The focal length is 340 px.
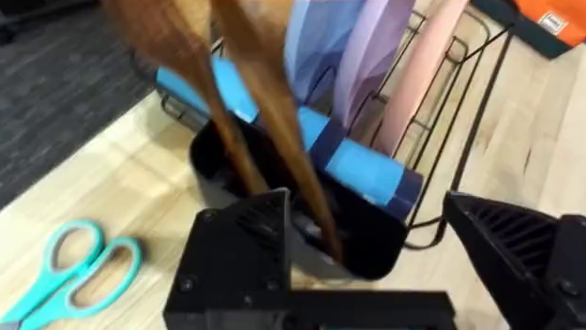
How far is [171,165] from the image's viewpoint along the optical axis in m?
0.35

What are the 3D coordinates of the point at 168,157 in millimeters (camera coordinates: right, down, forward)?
(-127, -7, 348)

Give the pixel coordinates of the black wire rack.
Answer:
(468, 101)

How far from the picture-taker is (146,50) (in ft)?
0.62

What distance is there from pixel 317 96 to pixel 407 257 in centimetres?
20.5

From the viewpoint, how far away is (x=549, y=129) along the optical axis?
511 millimetres

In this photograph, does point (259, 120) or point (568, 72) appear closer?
point (259, 120)

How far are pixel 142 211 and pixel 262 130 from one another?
0.525 ft

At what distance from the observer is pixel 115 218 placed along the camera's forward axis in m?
0.31

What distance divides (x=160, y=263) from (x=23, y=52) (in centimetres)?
140.5

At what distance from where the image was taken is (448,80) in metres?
0.50

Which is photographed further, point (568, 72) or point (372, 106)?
point (568, 72)

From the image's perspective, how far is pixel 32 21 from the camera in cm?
133.4

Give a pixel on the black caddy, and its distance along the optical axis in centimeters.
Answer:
[369,235], 26.8 centimeters

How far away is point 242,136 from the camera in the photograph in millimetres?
251

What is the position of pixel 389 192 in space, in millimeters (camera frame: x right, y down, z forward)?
(81, 23, 288)

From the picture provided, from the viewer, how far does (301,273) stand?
0.33 m

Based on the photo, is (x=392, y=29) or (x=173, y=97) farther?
(x=173, y=97)

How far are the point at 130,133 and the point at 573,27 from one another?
2.175 ft
